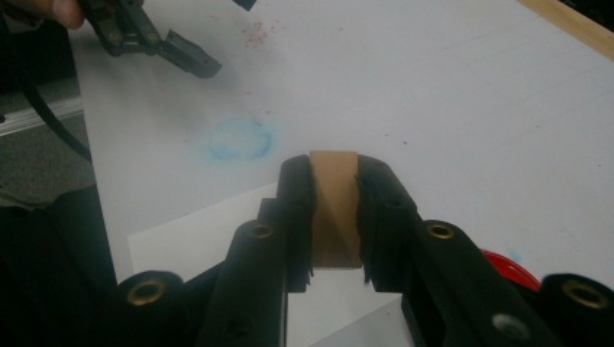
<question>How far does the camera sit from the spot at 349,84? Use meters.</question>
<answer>approx. 0.289 m</answer>
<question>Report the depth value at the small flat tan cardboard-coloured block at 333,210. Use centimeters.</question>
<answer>approx. 9.7 cm</answer>
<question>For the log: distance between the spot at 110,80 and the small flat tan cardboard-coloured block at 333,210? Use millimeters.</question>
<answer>approx. 276 mm</answer>
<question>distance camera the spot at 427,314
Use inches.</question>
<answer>approx. 2.5 in</answer>
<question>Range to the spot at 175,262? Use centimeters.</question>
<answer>approx. 19.4 cm</answer>
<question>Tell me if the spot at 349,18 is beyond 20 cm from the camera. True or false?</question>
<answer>true</answer>
